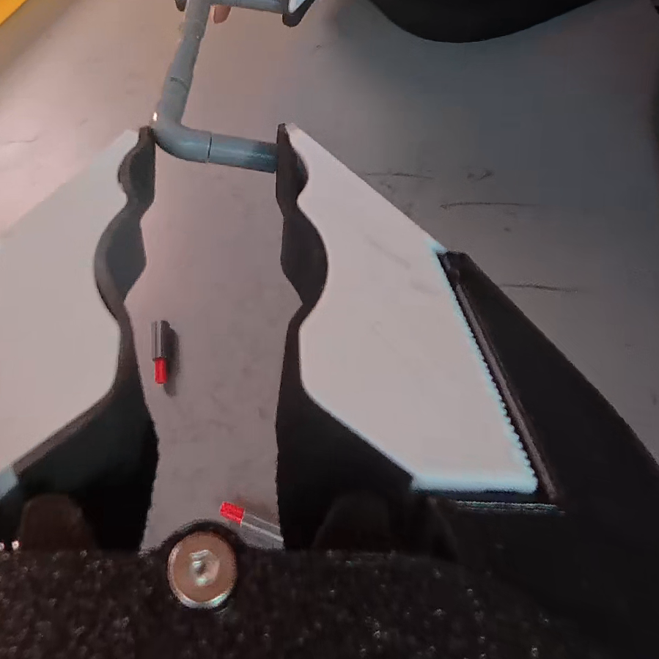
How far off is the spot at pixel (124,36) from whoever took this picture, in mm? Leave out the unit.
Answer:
331
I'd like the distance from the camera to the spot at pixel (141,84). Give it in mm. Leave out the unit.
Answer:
309
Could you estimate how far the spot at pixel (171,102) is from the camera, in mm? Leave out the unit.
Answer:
127
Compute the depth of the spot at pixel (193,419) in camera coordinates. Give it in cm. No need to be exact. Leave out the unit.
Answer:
23
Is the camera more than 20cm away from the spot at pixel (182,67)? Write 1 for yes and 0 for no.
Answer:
0
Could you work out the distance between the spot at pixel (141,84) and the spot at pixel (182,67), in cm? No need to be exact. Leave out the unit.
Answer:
20
